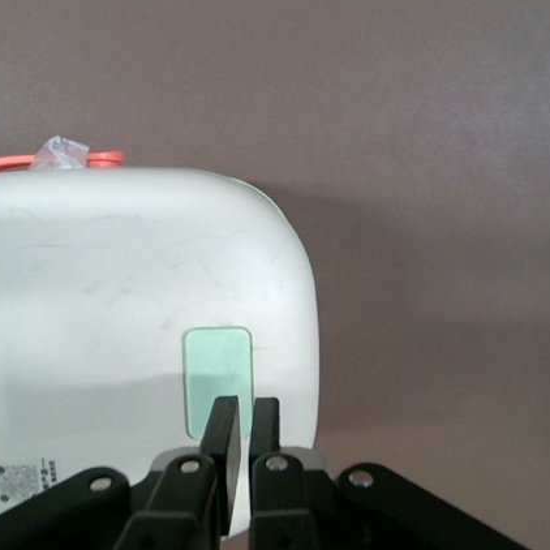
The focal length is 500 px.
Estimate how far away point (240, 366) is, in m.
0.19
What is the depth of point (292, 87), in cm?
35.6
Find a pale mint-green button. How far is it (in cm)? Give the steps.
Pixel: (217, 366)
Edges: (182, 384), (253, 382)
Span in pixels = √((253 - 182)² + (384 - 382)²) = 71 px
True span ≈ 2.7 cm
Distance = focal length × true span / span in pixels = 500 × 2.7 / 71 = 19.0 cm
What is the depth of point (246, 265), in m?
0.19
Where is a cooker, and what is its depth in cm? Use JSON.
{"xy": [82, 317], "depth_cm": 18.5}
